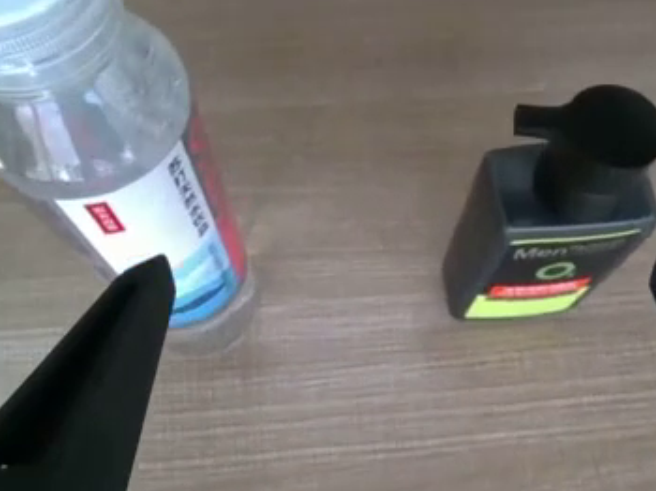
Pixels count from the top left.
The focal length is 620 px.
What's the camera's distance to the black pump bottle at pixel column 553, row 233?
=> 24.0 cm
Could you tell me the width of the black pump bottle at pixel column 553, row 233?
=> 7.2 cm
